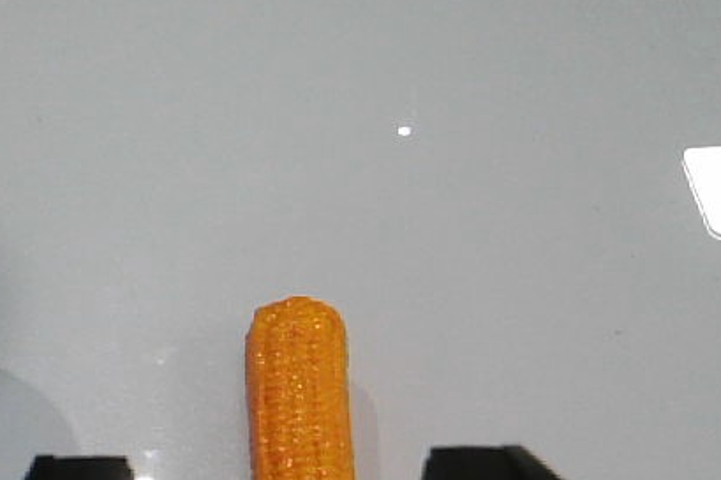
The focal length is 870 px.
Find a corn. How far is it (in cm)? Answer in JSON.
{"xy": [297, 336], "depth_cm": 37.3}
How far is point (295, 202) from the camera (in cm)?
50.2
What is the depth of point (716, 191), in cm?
47.7
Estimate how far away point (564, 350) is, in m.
0.41
